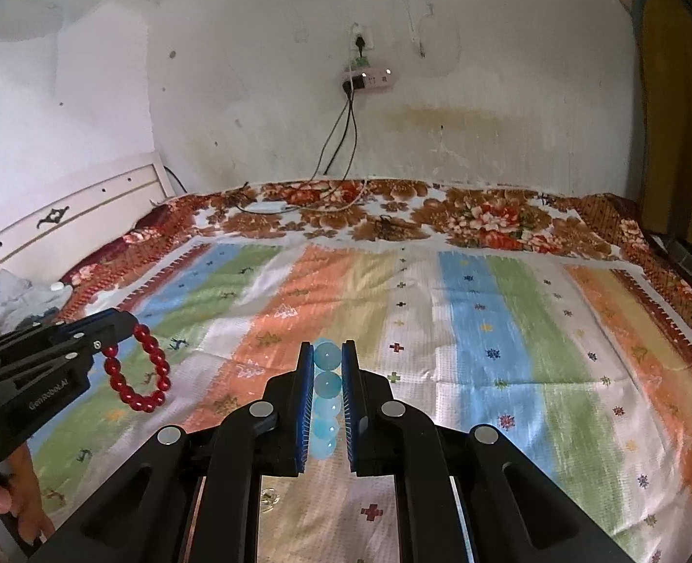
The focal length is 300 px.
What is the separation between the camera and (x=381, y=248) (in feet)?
2.338

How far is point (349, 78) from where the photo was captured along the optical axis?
33.86 inches

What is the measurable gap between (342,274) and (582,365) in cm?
48.0

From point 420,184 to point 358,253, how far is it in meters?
0.440

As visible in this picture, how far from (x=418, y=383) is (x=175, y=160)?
53.18 inches

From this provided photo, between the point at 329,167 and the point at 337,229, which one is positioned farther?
the point at 329,167

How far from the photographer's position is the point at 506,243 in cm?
71.3

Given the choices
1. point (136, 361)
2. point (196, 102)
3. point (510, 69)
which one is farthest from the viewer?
point (196, 102)

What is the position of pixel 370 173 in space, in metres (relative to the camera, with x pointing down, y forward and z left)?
(-0.388, 1.031, -0.090)

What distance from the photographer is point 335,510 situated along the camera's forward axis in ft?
0.709

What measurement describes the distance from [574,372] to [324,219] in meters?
0.761

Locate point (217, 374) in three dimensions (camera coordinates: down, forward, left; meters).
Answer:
(0.129, 0.374, 0.178)

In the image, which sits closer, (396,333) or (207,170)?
(396,333)

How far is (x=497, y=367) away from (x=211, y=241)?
2.608ft

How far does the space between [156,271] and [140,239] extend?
0.937 ft

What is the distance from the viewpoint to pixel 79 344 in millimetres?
108

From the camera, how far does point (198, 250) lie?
2.526ft

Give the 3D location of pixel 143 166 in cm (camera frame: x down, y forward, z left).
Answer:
(-51.0, 103.0, 88.7)

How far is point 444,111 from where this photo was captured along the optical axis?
2.828ft

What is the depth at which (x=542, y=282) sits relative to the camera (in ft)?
1.803

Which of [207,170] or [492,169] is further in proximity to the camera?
[207,170]

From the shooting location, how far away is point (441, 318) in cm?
46.1

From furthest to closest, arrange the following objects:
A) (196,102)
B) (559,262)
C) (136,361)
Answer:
(196,102) > (559,262) > (136,361)
